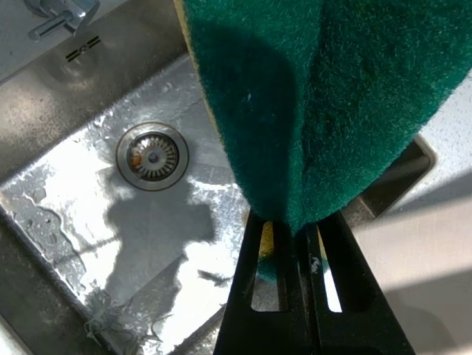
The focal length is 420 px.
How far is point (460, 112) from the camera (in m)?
0.555
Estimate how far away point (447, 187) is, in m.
0.528
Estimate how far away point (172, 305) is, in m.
0.671
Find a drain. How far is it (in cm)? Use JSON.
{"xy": [152, 151], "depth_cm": 71.3}
